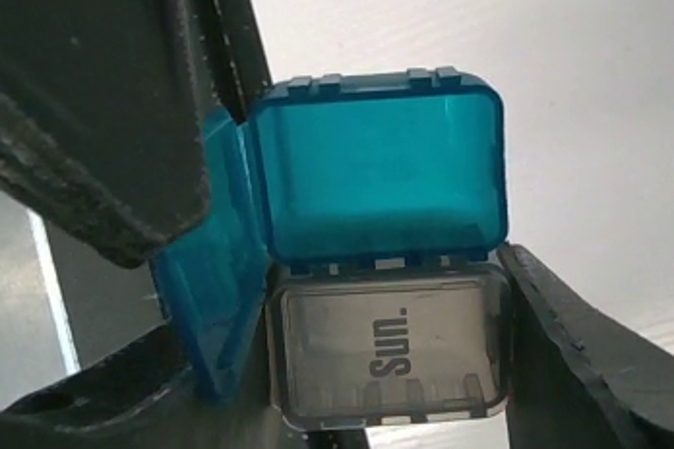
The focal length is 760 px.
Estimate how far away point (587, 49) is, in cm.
33.4
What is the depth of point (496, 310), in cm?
12.2
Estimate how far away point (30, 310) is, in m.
0.42
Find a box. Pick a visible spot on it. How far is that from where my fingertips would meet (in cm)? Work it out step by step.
Where the fingertips would meet: at (393, 259), depth ≈ 14.9 cm
Box: at (382, 171), depth ≈ 11.6 cm
Forward = object depth - fingertip depth = 11.6 - 14.9 = -3.3 cm
Right of the fingertips ≈ -0.1 cm
Down from the fingertips ≈ -1.7 cm
Total distance = sqrt(forward^2 + right^2 + down^2) = sqrt((-3.3)^2 + (-0.1)^2 + (-1.7)^2) = 3.7 cm
